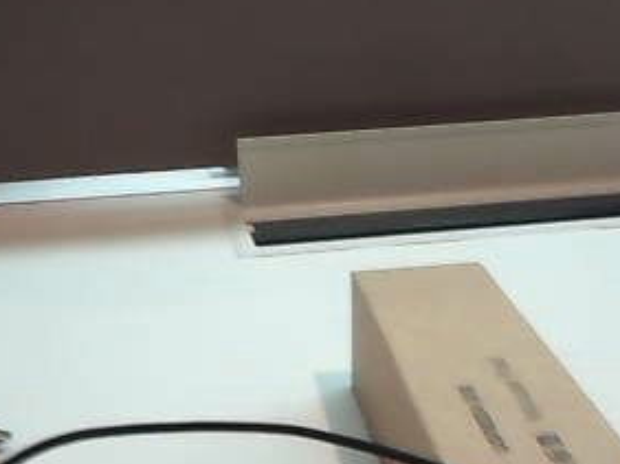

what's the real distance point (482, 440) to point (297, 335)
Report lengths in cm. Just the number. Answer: 23.7
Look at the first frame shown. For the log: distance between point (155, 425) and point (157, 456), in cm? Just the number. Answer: 1.9
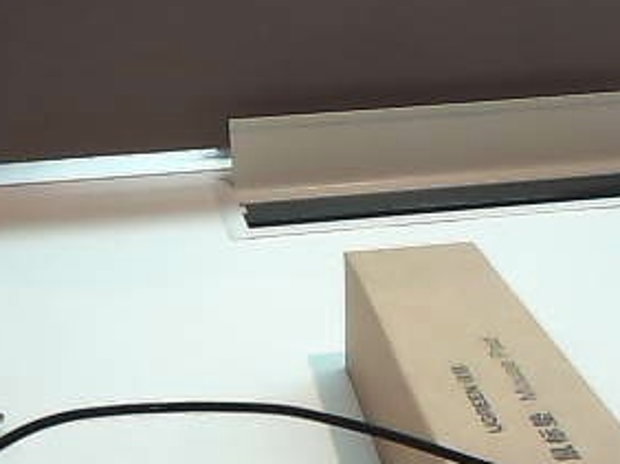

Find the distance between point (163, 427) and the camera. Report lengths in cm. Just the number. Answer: 46.7
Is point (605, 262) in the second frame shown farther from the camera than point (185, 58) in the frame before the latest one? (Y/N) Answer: N.
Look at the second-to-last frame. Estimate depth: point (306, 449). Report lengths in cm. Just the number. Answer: 46.4
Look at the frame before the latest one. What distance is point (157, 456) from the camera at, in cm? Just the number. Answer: 46.0
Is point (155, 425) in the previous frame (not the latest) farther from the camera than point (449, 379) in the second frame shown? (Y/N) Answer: Y.
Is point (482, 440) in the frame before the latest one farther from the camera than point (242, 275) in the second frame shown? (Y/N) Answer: N.
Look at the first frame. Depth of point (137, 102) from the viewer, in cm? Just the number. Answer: 78.5
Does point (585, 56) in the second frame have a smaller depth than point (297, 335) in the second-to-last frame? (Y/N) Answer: N.
